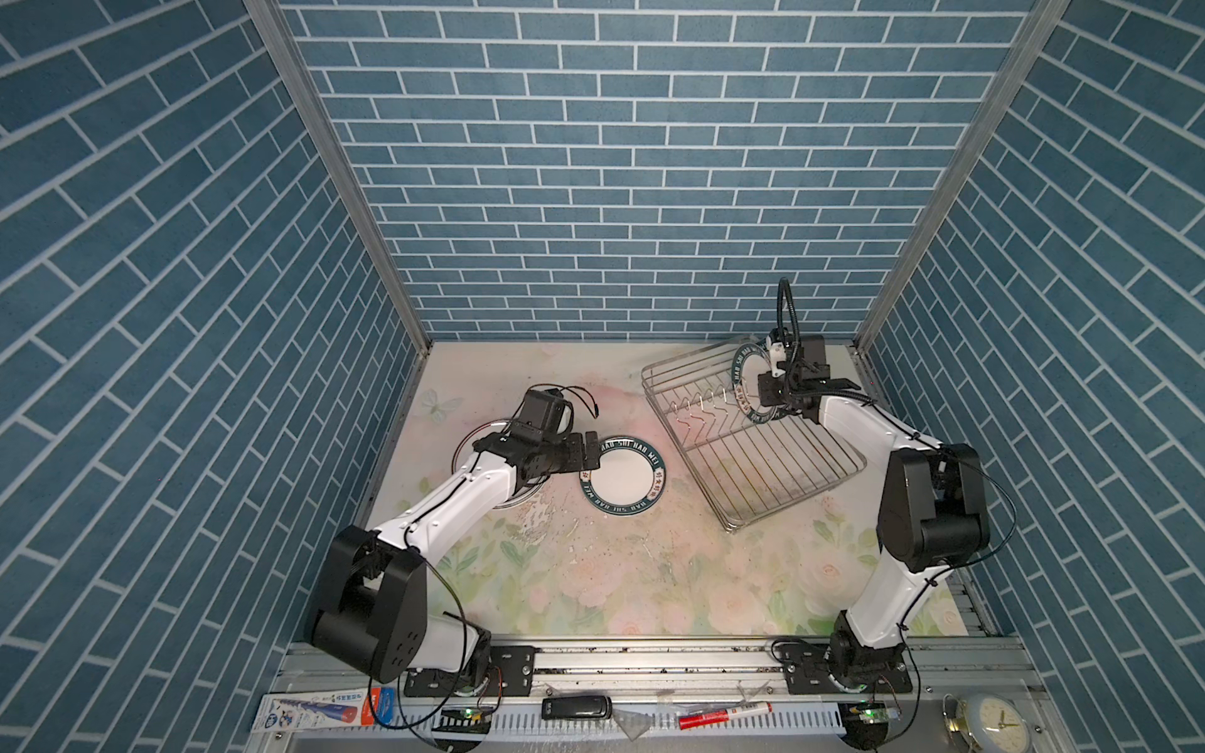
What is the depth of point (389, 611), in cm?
41.8
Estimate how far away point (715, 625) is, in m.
0.801
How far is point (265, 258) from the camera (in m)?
0.724
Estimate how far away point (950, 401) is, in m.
0.946
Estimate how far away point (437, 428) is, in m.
1.073
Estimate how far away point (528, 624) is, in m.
0.801
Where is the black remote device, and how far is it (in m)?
(570, 705), 0.738 m
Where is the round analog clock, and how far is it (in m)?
(995, 718), 0.680 m
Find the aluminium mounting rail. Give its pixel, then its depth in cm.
(947, 669), 76.8 cm
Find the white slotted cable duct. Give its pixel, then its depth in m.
(810, 718), 0.719 m
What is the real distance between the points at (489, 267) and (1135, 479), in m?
1.173
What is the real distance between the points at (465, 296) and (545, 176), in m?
0.391
